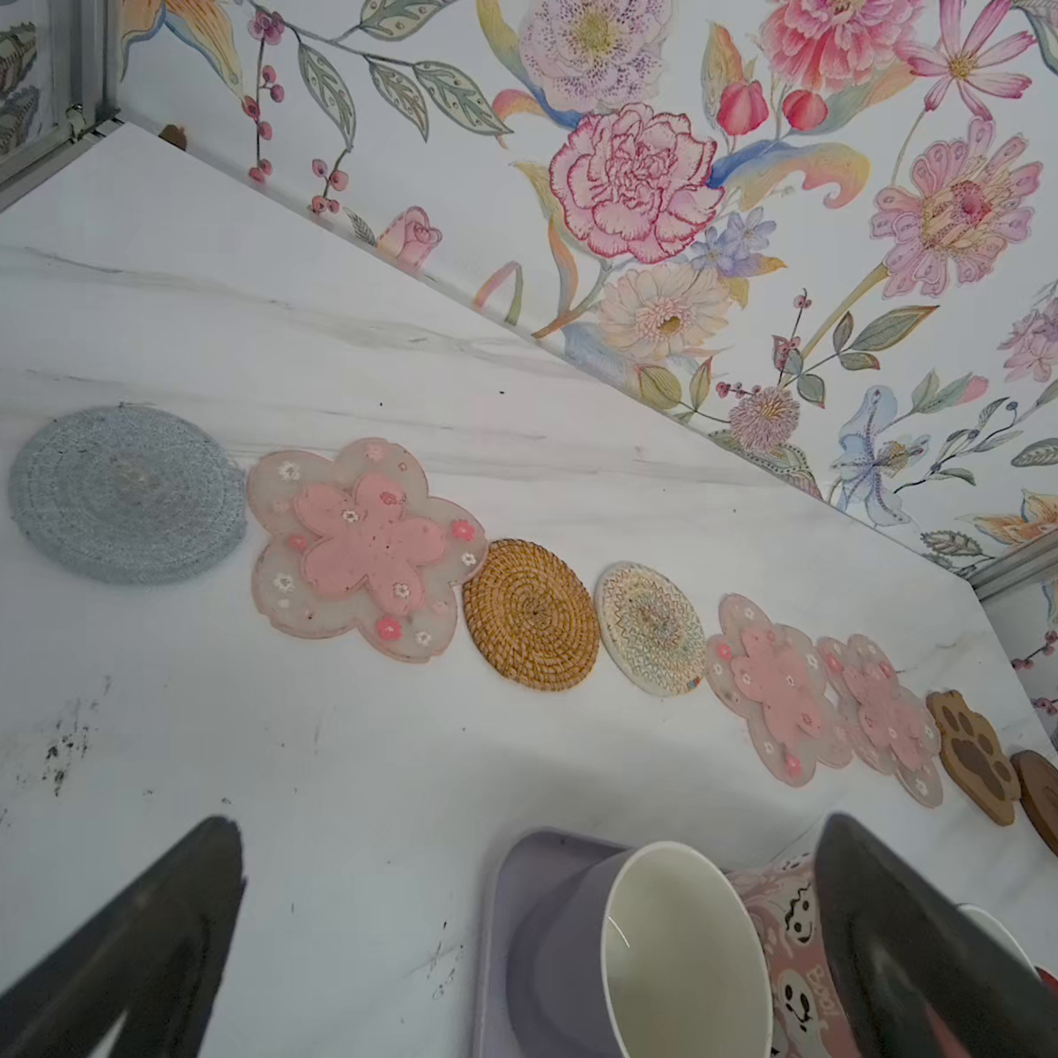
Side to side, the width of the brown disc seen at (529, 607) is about 10.0 centimeters.
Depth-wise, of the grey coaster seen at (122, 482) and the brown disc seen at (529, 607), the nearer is the grey coaster.
